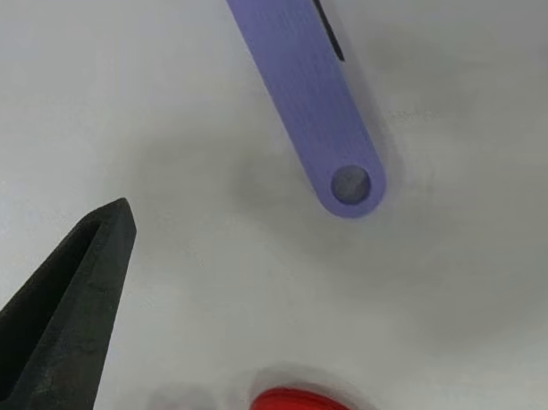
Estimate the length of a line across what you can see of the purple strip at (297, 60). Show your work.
Actual size: about 1.8 cm
Edges: (262, 77), (331, 45)
Apparent size = sqrt((331 - 262)^2 + (77 - 45)^2) = 76 px
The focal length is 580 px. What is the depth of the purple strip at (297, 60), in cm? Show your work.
Distance = focal length * actual size / apparent size = 580 * 1.8 / 76 = 13.7 cm
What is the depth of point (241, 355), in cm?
16.0
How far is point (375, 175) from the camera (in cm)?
14.4
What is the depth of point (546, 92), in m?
0.147
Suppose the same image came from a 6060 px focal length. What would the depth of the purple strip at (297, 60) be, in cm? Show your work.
Distance = focal length * actual size / apparent size = 6060 * 1.8 / 76 = 143.5 cm
